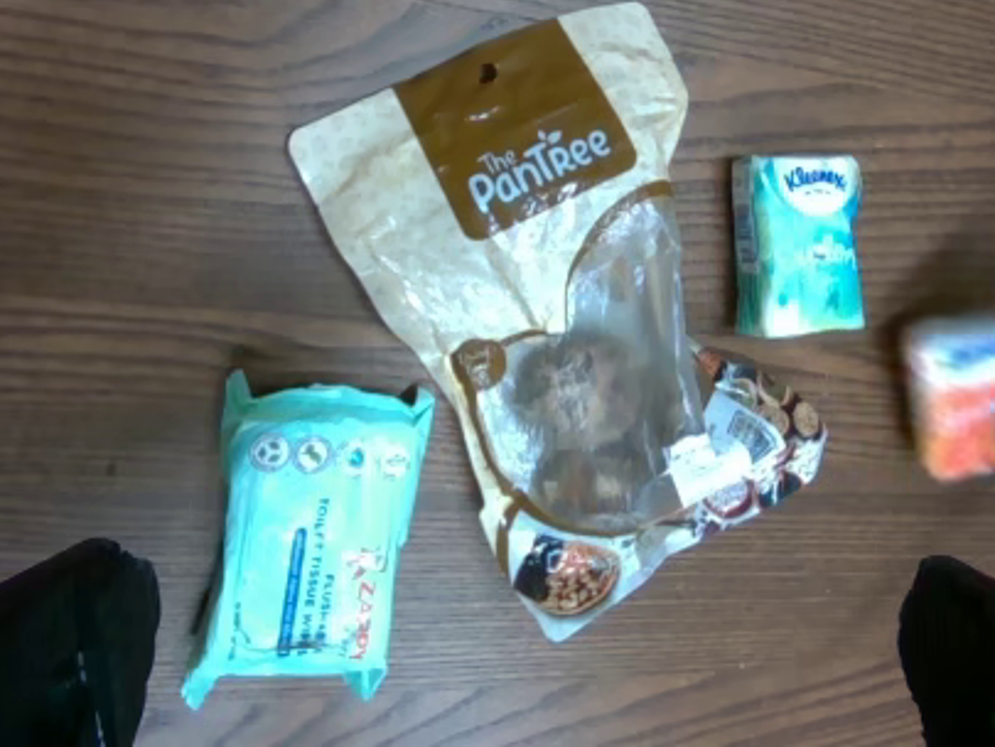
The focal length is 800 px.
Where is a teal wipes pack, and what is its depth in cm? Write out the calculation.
Pixel: (325, 443)
Edge pixels: (290, 673), (331, 386)
Apparent size = sqrt((331 - 290)^2 + (673 - 386)^2) = 290 px
True size: about 10.8 cm
Distance = focal length * true size / apparent size = 800 * 10.8 / 290 = 29.8 cm
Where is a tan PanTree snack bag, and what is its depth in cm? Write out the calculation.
Pixel: (482, 173)
Edge pixels: (456, 57), (697, 539)
Apparent size = sqrt((697 - 456)^2 + (539 - 57)^2) = 539 px
True size: about 21.1 cm
Distance = focal length * true size / apparent size = 800 * 21.1 / 539 = 31.3 cm
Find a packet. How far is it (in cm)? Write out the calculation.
Pixel: (794, 192)
Edge pixels: (794, 158), (800, 333)
Apparent size = sqrt((800 - 794)^2 + (333 - 158)^2) = 175 px
True size: about 7.1 cm
Distance = focal length * true size / apparent size = 800 * 7.1 / 175 = 32.5 cm
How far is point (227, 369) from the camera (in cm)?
30.0
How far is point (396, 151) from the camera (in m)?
0.287
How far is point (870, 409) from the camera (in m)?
0.387
